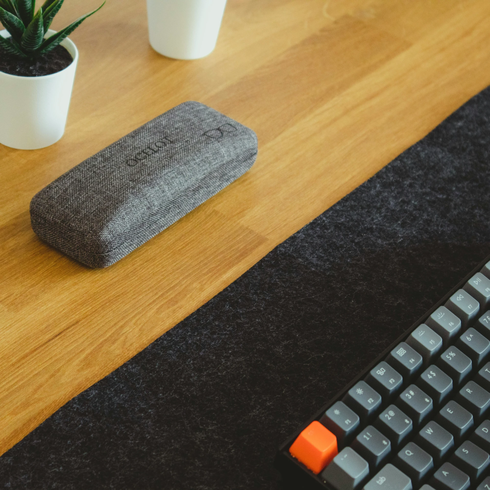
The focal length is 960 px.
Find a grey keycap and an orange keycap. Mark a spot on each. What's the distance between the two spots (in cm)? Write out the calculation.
Grey keycap: pixel (341, 423), depth ≈ 39.8 cm
Orange keycap: pixel (315, 447), depth ≈ 39.0 cm
Offset in the image plane ≈ 1.4 cm
Depth offset = 39.8 − 39.0 = 0.8 cm
Total distance = √(offset in the image plane² + depth offset²) = √(1.4² + 0.8²) = 1.6 cm
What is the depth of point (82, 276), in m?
0.48
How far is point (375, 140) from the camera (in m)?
0.59
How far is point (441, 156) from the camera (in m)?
0.58
